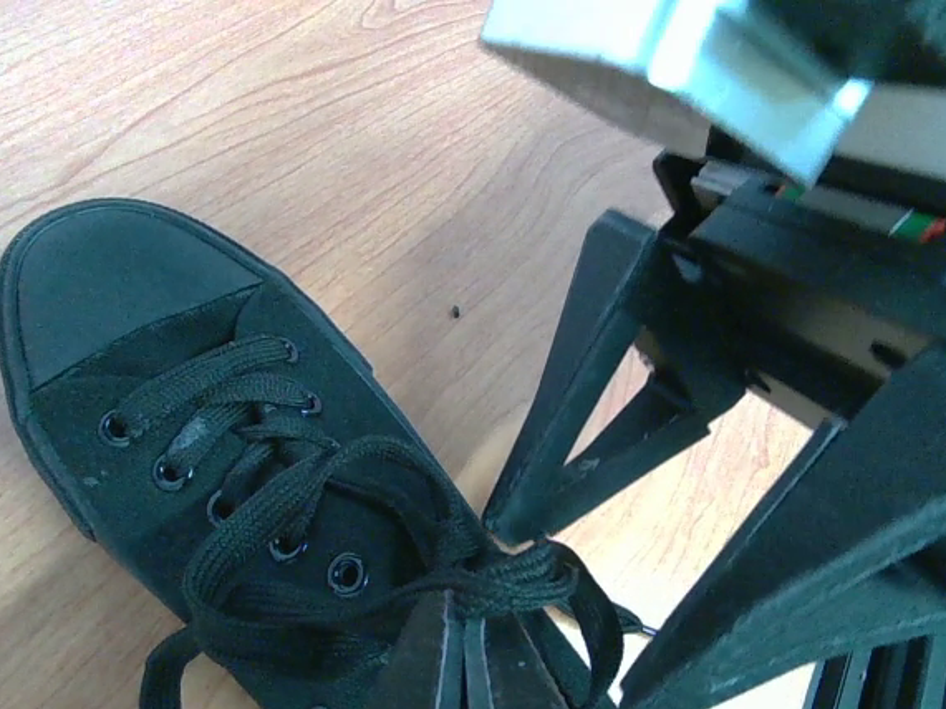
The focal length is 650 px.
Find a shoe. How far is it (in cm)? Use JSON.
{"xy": [199, 418], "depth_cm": 15.4}
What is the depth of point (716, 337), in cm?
15.6
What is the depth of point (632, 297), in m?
0.14
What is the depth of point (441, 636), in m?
0.08
